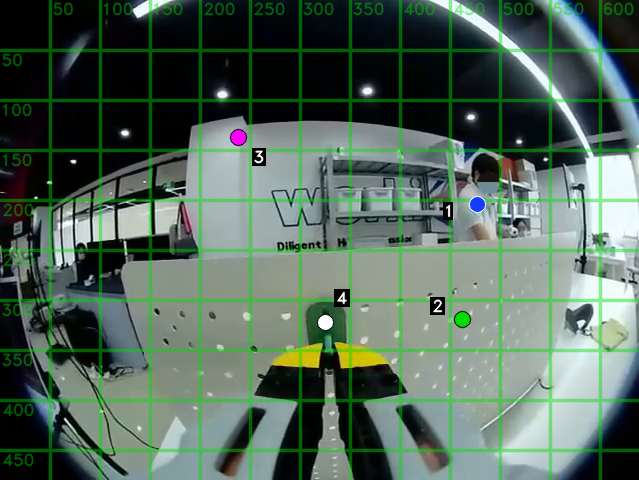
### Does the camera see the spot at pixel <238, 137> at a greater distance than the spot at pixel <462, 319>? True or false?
true

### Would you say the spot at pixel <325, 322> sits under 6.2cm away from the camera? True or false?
false

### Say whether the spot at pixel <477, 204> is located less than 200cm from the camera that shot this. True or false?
true

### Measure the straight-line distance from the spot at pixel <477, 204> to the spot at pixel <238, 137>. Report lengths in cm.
Going straight from the spot at pixel <477, 204> to the spot at pixel <238, 137> covers 248.2cm.

